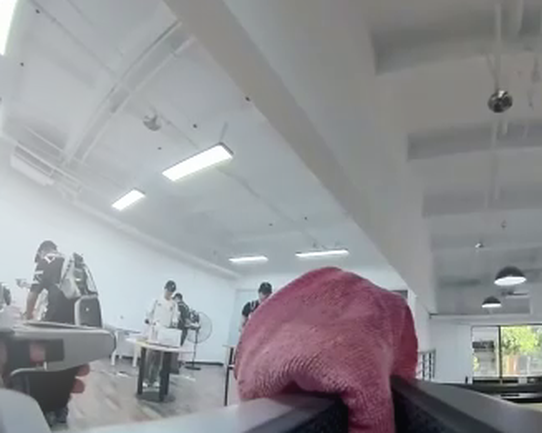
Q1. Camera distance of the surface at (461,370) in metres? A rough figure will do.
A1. It's roughly 3.8 m from the lens.

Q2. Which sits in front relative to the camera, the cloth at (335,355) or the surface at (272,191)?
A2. The cloth at (335,355), I think.

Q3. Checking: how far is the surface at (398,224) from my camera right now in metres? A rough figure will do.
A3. The camera is 2.7 m from the surface at (398,224).

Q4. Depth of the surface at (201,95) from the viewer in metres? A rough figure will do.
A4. Somewhere near 3.2 m.

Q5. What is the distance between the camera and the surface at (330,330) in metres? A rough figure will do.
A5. That's 0.1 m.

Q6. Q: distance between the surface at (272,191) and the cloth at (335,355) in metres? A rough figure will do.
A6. 4.7 m

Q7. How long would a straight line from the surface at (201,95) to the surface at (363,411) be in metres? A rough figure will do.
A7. The distance is about 3.6 m.

